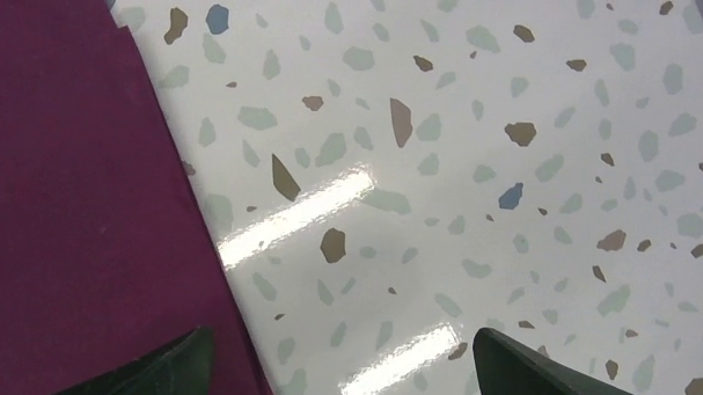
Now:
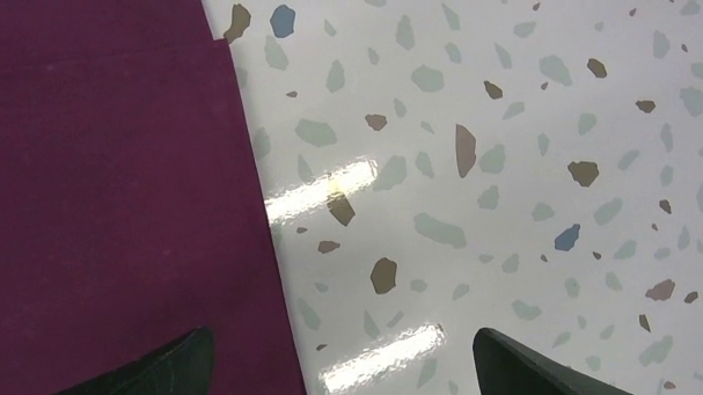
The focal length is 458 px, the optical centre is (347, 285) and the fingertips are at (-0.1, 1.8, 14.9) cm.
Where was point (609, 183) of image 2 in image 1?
[548, 141]
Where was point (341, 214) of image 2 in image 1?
[287, 191]
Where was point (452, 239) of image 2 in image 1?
[396, 206]
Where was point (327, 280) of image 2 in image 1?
[279, 254]
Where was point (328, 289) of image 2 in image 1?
[281, 261]
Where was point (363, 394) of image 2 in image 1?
[323, 360]
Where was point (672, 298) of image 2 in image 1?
[624, 247]
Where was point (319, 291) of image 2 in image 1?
[272, 264]
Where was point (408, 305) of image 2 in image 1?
[359, 271]
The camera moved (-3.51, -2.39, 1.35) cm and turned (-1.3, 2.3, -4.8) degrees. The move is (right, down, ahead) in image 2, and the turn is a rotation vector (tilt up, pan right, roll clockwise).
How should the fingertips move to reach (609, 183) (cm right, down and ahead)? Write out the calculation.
In image 1: (548, 141)
Lens distortion: small
With the camera's turn undone = (548, 141) rotated by (1.3, -2.3, 4.8) degrees = (539, 149)
Parallax in x = 539 - 609 = -70 px
Pixels from centre = 539 - 347 = 192 px
Depth = (focal length × move right - pixels from centre × move ahead) / parallax = (458 × (-3.51) - 192 × 1.35) / (-70) = (-1607.58 - 259.2) / (-70) = -1866.78 / (-70) = 26.7 cm
Right of the camera ≈ 15.5 cm
Down from the camera ≈ -6.0 cm
Offset = (right, down, depth) - fingertips = (15.5, -6.0, 26.7) - (-0.1, 1.8, 14.9) = (15.6, -7.8, 11.8) cm
Between the fingers? no
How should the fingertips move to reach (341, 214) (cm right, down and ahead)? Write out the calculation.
In image 1: (287, 191)
Lens distortion: small
With the camera's turn undone = (287, 191) rotated by (1.3, -2.3, 4.8) degrees = (276, 174)
Parallax in x = 276 - 341 = -65 px
Pixels from centre = 276 - 347 = -71 px
Depth = (focal length × move right - pixels from centre × move ahead) / parallax = (458 × (-3.51) - (-71) × 1.35) / (-65) = (-1607.58 - (-95.85)) / (-65) = -1511.73 / (-65) = 23.3 cm
Right of the camera = (x - centre x) × depth / focal length = (341 - 347) × 23.3 / 458 = -0.3 cm
Down from the camera = (y - centre y) × depth / focal length = (214 - 285) × 23.3 / 458 = -3.6 cm
Offset = (right, down, depth) - fingertips = (-0.3, -3.6, 23.3) - (-0.1, 1.8, 14.9) = (-0.2, -5.4, 8.4) cm
Between the fingers? no
